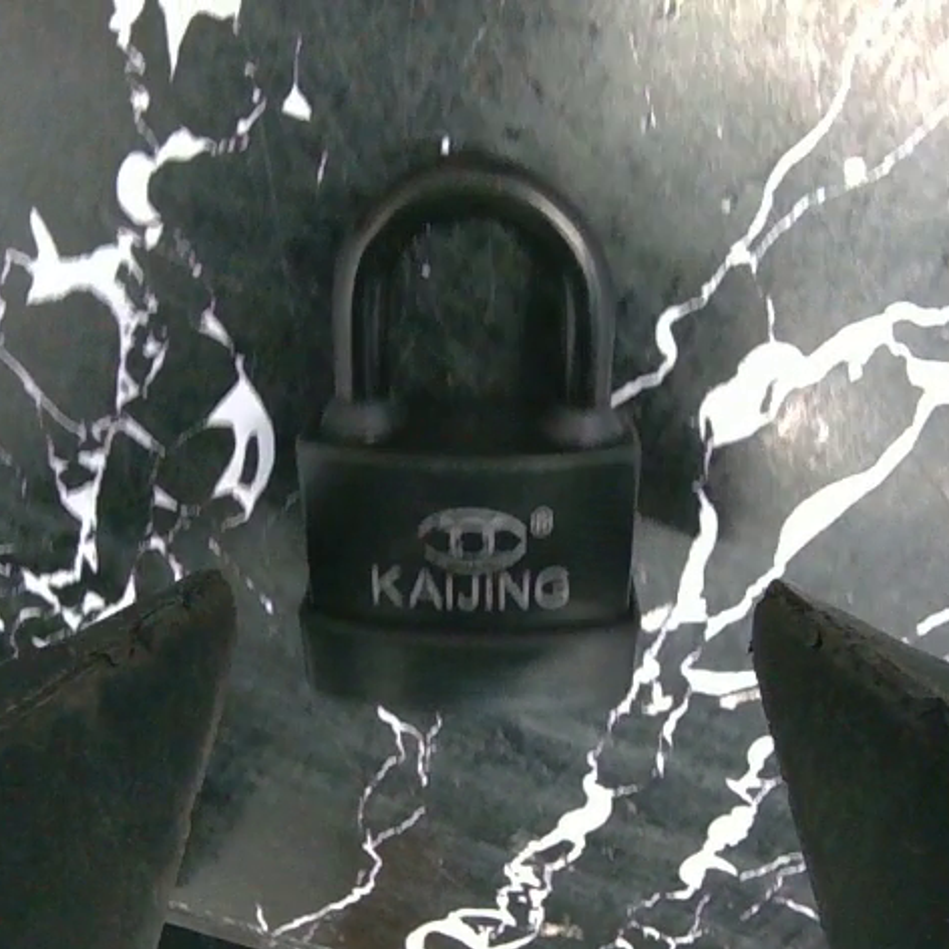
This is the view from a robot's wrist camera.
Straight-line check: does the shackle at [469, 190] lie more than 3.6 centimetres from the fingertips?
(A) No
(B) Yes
(B) Yes
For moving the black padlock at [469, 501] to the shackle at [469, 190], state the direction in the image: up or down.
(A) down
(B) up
(B) up
